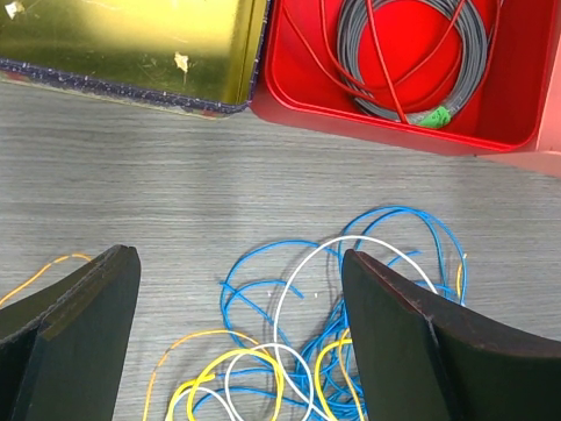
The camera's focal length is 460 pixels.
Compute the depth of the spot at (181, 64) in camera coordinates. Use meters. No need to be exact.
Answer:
That's 0.28 m.
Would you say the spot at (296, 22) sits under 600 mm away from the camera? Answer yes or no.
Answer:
yes
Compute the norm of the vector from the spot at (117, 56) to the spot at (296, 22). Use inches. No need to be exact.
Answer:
I get 5 in.
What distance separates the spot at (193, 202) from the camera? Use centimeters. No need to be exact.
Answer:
It's roughly 30 cm from the lens.
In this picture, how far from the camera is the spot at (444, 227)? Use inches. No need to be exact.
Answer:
I'd say 14 in.
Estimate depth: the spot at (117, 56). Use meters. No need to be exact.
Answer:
It's roughly 0.27 m from the lens.
